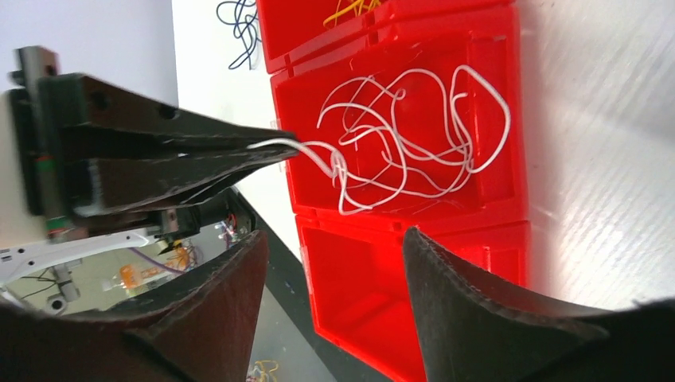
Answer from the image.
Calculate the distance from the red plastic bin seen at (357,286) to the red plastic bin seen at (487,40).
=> Approx. 25.0 centimeters.
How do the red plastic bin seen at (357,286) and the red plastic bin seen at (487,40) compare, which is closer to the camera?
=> The red plastic bin seen at (487,40).
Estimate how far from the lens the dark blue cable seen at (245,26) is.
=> Approx. 44.7 centimeters.
